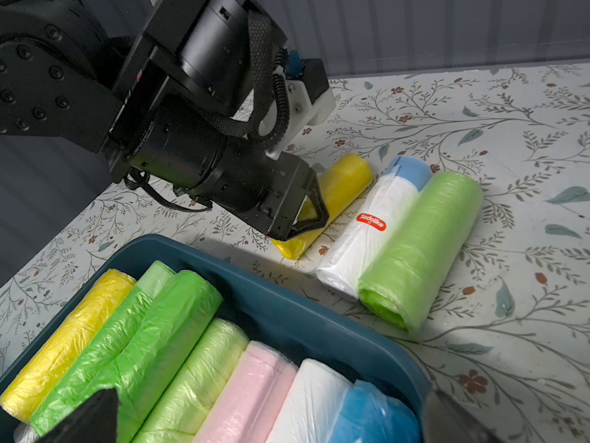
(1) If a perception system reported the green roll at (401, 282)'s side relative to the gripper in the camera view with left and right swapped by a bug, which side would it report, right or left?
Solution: Left.
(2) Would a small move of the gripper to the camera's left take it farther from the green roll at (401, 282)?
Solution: Yes.
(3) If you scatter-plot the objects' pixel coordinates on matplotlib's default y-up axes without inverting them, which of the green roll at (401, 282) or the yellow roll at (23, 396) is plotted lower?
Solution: The green roll.
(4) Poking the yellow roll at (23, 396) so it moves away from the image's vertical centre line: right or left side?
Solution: Right.
